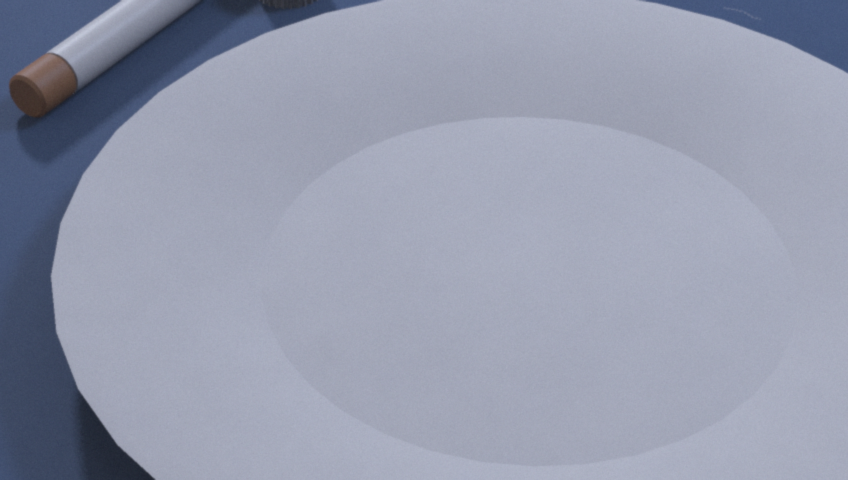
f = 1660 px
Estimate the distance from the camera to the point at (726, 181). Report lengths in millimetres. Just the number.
458

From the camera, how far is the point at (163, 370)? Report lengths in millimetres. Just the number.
387

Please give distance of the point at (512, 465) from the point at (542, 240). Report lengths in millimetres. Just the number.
82

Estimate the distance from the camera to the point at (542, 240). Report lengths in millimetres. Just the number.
438

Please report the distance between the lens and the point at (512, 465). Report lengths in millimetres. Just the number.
376

